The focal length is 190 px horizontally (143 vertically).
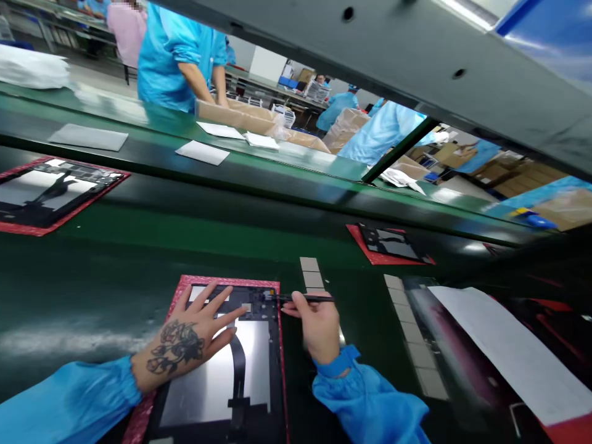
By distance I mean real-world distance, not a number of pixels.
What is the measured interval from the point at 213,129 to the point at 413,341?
4.151 feet

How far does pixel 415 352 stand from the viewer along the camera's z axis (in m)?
0.441

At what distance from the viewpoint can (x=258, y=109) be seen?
4.465 feet

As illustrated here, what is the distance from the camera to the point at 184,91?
1071 mm

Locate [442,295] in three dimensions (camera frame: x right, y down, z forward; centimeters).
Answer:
(38.5, 26.1, 57.8)

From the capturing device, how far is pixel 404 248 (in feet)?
2.501

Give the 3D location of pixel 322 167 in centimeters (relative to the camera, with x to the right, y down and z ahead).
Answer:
(19.1, -56.1, 151.0)

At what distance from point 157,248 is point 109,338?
205 millimetres

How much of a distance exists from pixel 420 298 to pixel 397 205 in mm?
968

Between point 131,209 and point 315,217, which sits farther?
point 315,217

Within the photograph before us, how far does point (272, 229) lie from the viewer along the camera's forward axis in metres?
0.530

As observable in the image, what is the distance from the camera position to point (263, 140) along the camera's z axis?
1011 millimetres

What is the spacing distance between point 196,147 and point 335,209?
0.628 m

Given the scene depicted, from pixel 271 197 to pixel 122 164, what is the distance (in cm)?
46.6

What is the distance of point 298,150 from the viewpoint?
122.2 cm

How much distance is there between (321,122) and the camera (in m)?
4.278

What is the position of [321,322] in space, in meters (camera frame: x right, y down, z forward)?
(0.036, 0.201, 0.300)

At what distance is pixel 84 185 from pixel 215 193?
0.314 m

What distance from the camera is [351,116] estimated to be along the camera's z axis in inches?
125.81
